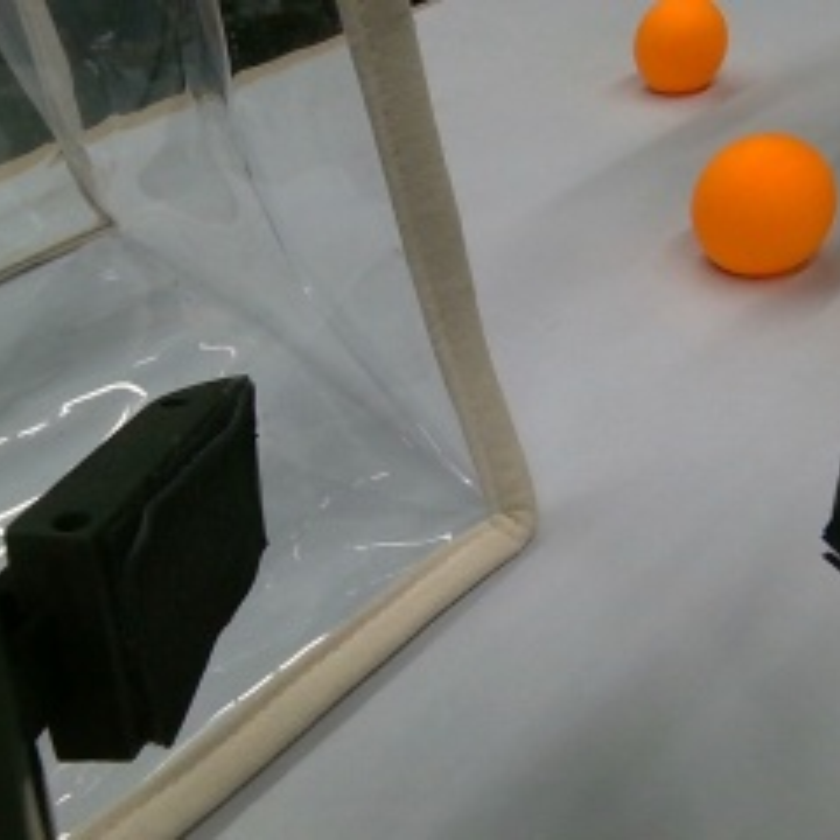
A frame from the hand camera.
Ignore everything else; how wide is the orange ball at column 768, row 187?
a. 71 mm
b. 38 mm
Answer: b. 38 mm
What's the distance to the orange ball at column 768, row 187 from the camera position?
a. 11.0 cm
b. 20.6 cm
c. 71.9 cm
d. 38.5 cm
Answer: b. 20.6 cm
